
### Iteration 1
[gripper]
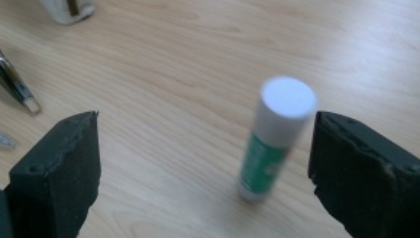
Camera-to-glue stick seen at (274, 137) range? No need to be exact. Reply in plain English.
The depth is 16 centimetres.
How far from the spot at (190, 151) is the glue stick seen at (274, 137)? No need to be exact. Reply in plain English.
Best guess: 10 centimetres.

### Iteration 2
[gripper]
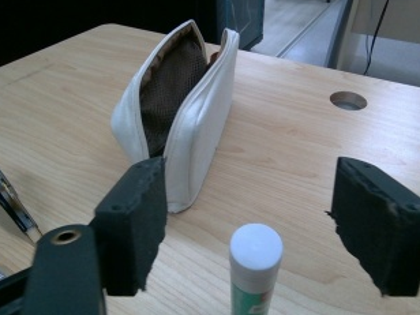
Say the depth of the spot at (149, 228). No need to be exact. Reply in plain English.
Around 8 centimetres.
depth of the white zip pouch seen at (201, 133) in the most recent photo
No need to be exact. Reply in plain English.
Somewhere near 23 centimetres.
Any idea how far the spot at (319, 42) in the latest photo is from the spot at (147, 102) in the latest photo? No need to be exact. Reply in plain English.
The distance is about 220 centimetres.
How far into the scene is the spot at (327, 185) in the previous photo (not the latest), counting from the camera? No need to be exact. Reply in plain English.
Its depth is about 9 centimetres.
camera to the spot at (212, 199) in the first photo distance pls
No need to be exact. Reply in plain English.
Depth: 22 centimetres.
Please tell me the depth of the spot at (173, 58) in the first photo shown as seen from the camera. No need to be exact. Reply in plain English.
30 centimetres.
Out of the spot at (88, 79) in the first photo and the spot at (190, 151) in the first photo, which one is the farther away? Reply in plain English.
The spot at (88, 79) in the first photo is farther.
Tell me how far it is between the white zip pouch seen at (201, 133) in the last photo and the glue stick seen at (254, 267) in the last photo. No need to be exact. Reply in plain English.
Just about 12 centimetres.
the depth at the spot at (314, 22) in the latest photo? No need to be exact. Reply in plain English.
243 centimetres from the camera.
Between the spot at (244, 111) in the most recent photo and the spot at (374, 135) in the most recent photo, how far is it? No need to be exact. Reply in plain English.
My estimate is 16 centimetres.
